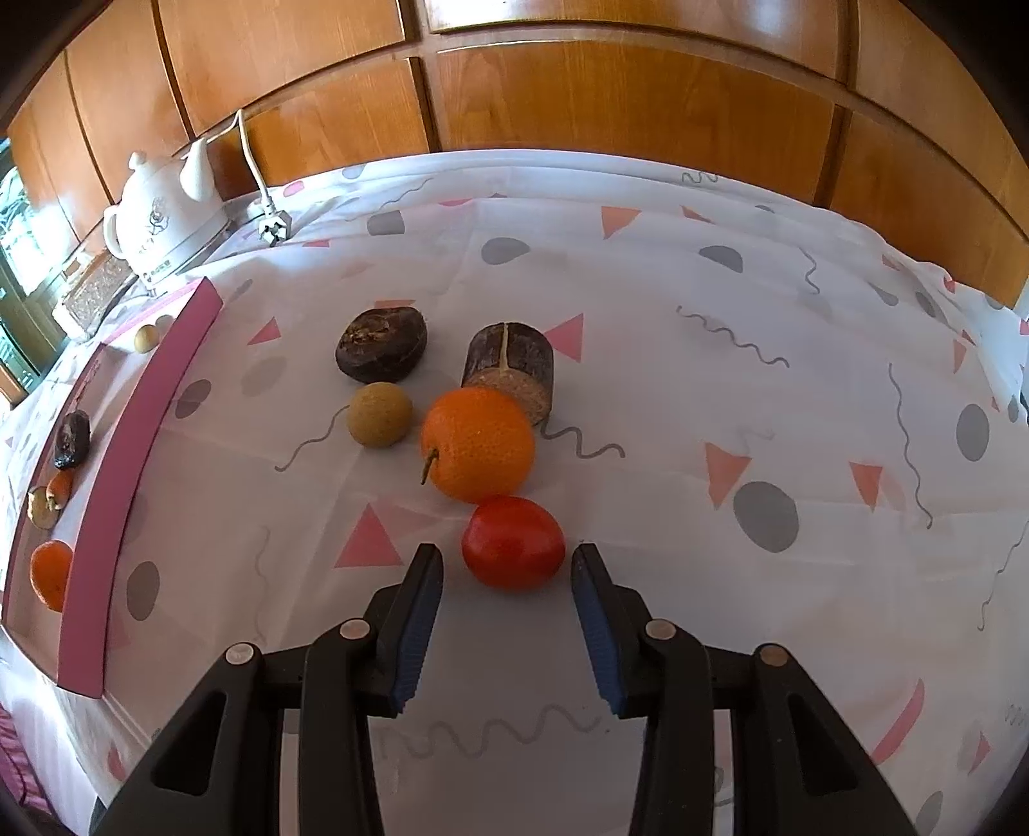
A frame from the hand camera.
distance the red tomato at (513, 542) and the brown cylinder at (512, 370)
I need it in centimeters. Round it. Leave out the unit. 6
Can you estimate how wide the red tomato at (513, 542) actually is, in centimeters? Round it. Leave out the unit. 3
what is distance between the dark round fruit at (381, 344) and the tan round fruit at (380, 415)
I need it in centimeters. Round it. Leave out the unit. 4
Checking: how far is the brown cylinder at (512, 370) from my camera right now, in centimeters? Round it. Leave out the unit. 13
